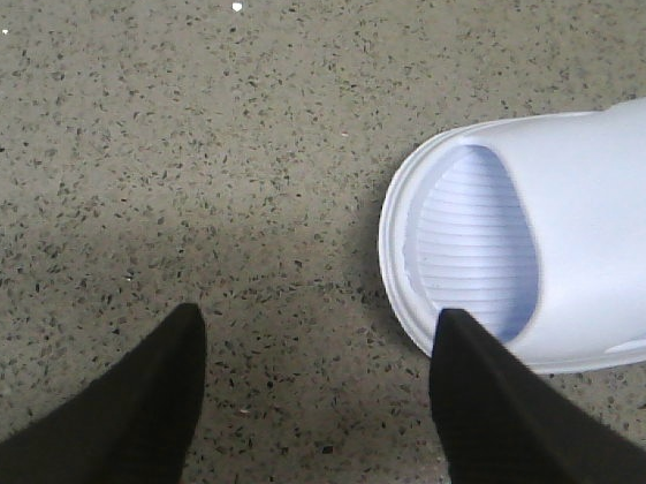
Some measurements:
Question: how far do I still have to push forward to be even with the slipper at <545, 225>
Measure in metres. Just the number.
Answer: 0.074

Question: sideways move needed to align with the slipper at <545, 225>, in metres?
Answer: 0.075 right

